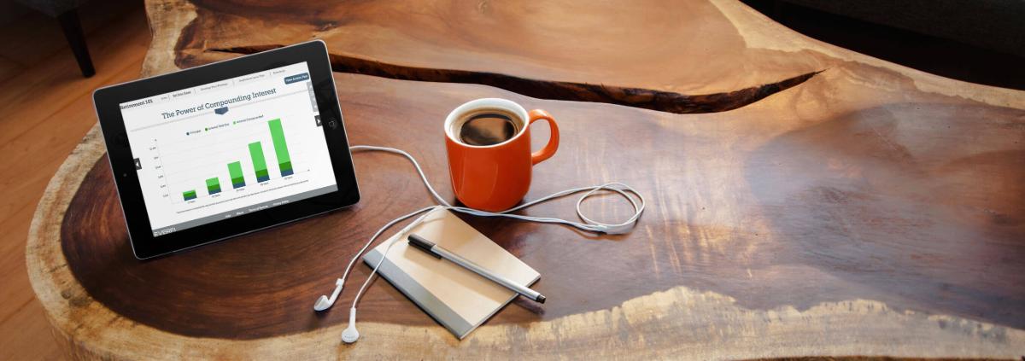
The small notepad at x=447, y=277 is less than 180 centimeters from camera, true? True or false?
true
